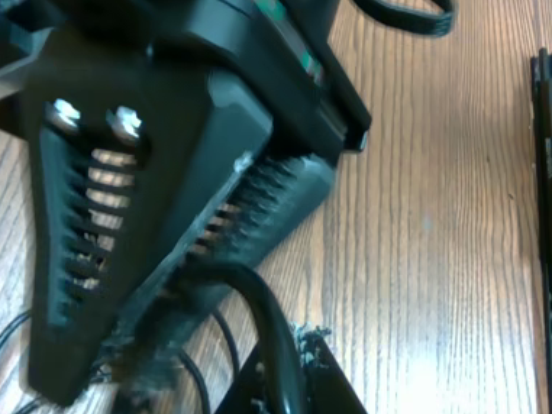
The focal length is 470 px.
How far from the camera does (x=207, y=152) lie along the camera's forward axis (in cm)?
9.3

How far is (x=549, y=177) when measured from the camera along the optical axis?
1.342 feet

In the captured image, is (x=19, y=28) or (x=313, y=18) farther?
(x=19, y=28)

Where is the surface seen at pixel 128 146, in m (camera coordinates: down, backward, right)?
(-0.014, -0.111, -0.034)

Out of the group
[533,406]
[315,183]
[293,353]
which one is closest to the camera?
[293,353]

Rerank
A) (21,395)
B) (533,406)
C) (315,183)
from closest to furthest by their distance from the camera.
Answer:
(315,183)
(21,395)
(533,406)

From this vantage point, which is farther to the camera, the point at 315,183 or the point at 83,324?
the point at 315,183

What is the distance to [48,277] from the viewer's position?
11.0 centimetres

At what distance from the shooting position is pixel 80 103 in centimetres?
10.9

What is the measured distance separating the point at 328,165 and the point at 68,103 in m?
0.067

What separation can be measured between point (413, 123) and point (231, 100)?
36.7 cm

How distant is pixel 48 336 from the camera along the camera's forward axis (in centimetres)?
10.8

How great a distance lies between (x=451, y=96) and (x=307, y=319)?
269mm

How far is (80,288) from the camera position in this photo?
0.113 metres

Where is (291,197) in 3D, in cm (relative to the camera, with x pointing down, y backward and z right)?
(-0.3, -12.6, 0.4)

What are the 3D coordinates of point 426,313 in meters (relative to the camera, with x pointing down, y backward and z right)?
(0.081, -0.355, 0.114)

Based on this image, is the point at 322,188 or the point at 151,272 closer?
the point at 151,272

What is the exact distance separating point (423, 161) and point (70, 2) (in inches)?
14.25

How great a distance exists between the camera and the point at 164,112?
0.307ft

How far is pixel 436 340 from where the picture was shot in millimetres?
348

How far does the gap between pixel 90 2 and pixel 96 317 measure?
6.5 centimetres

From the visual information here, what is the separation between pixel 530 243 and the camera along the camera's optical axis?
15.90 inches

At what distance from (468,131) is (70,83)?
40.7 centimetres
